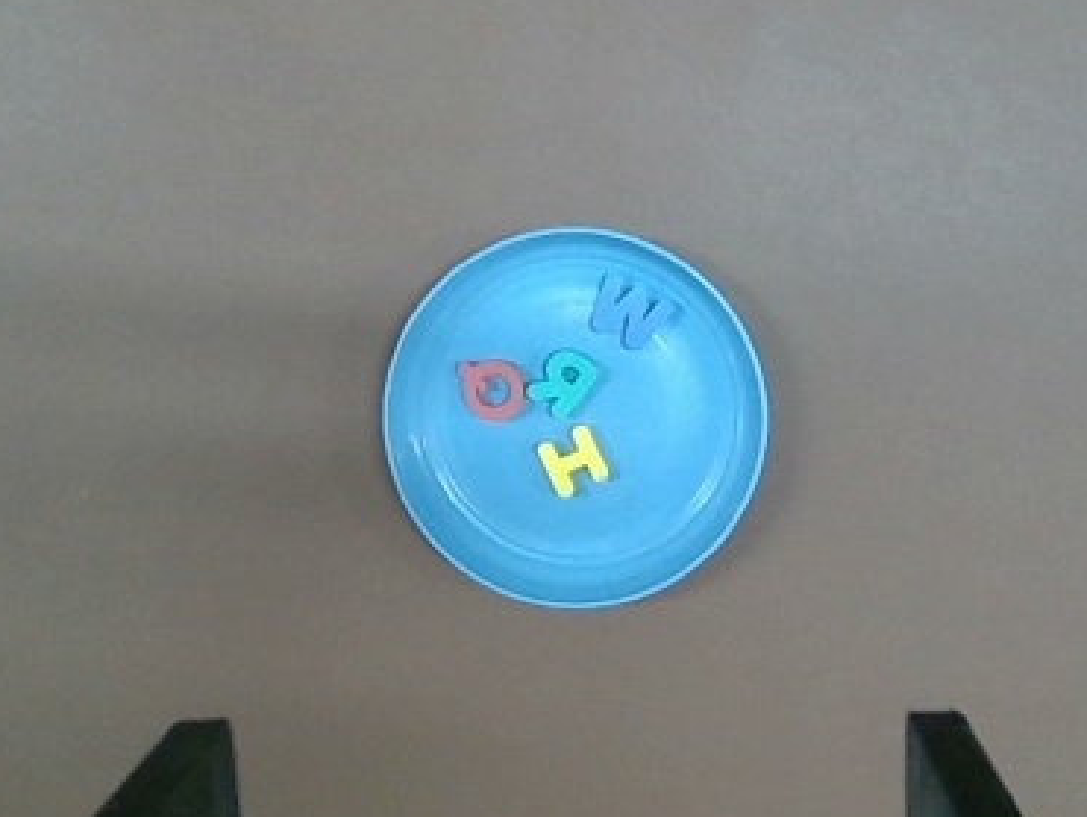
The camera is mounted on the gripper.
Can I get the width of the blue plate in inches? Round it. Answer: 8
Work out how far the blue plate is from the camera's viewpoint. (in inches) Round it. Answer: 24
